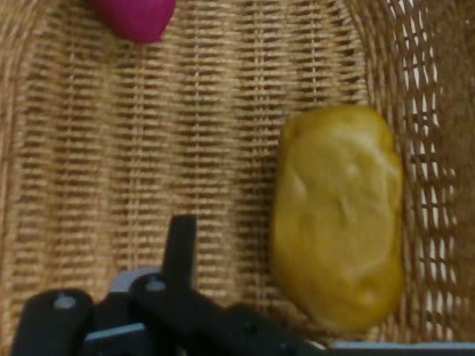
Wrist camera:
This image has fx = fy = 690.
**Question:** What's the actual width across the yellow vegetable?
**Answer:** 5.0 centimetres.

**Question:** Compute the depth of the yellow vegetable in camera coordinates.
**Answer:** 27.1 centimetres.

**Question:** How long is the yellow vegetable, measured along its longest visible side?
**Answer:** 9.0 centimetres.

